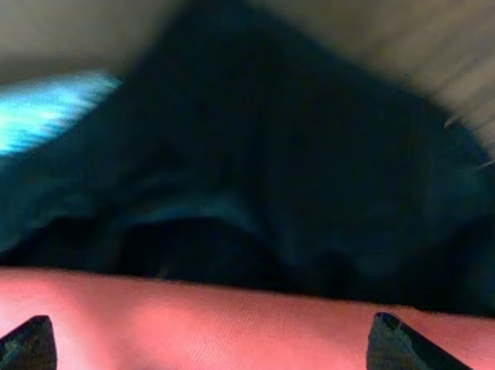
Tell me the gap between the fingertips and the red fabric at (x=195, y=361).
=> 0.4 in.
